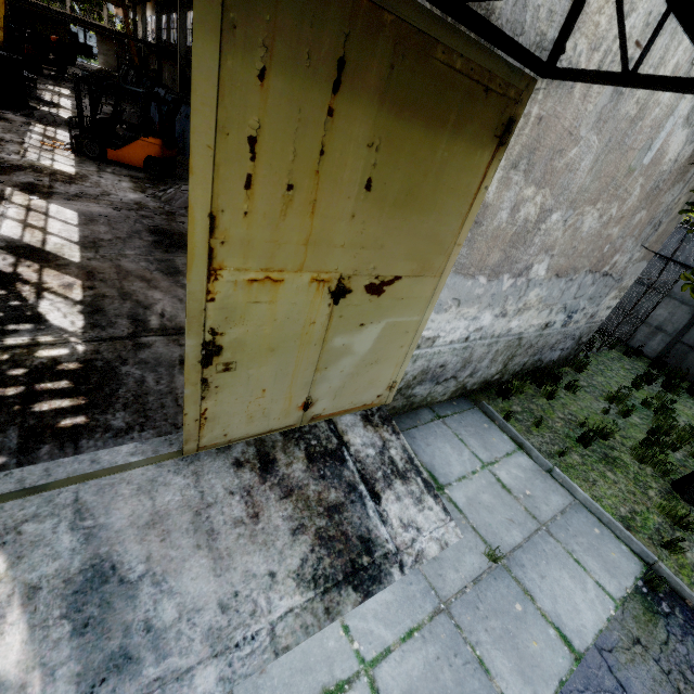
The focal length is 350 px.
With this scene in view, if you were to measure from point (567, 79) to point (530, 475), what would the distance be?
495cm

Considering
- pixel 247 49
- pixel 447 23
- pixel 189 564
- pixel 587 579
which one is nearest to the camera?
pixel 247 49

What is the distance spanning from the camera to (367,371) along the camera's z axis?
4.38 meters

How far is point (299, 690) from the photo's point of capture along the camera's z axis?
2.69 meters

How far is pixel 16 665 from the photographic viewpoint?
7.55 ft

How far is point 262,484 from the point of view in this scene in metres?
3.70

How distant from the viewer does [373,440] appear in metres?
4.62

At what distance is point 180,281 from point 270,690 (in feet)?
19.6

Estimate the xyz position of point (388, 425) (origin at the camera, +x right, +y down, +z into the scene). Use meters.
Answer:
(0.59, 1.11, 4.89)

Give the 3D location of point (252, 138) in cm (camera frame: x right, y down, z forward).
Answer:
(-60, -132, 220)

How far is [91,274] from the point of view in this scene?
19.2ft

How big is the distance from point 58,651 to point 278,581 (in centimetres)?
157

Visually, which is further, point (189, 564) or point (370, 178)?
point (189, 564)

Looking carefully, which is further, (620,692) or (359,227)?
(620,692)

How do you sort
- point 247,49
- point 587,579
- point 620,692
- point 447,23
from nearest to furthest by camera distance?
point 247,49 < point 447,23 < point 620,692 < point 587,579

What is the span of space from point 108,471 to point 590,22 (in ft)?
19.4

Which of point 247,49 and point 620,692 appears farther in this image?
point 620,692

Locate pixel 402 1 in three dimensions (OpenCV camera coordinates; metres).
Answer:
(0.35, -2.18, 2.19)

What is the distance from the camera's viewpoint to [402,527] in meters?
3.95

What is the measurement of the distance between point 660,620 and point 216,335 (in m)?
5.77

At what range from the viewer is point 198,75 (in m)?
1.89

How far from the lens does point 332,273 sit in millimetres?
3176

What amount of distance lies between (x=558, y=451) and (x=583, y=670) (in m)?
3.16
